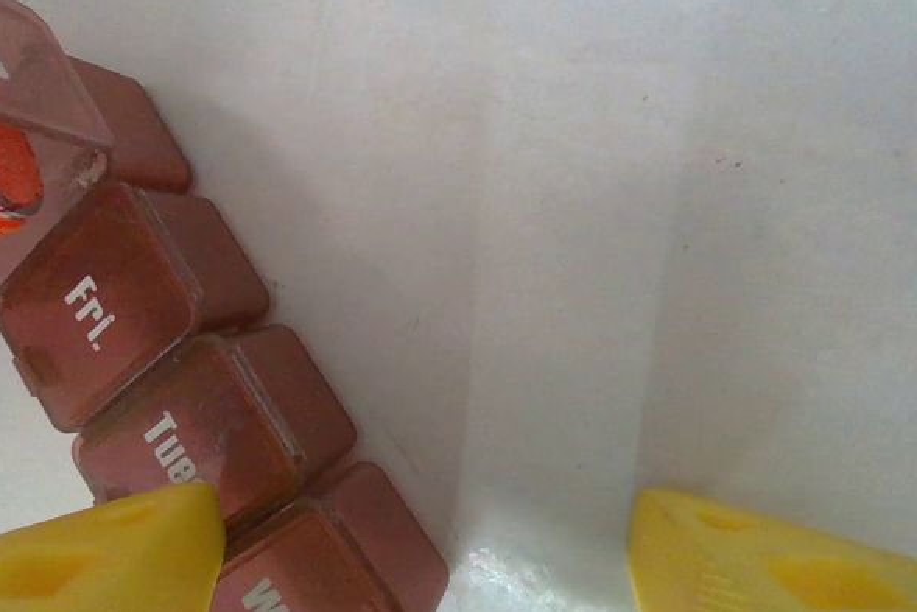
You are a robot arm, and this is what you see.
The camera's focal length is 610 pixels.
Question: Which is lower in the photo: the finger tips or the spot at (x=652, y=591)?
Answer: the spot at (x=652, y=591)

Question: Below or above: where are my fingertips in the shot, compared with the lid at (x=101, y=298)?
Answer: below

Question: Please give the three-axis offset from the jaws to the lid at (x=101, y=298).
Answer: left 5 cm / up 3 cm / forward 2 cm

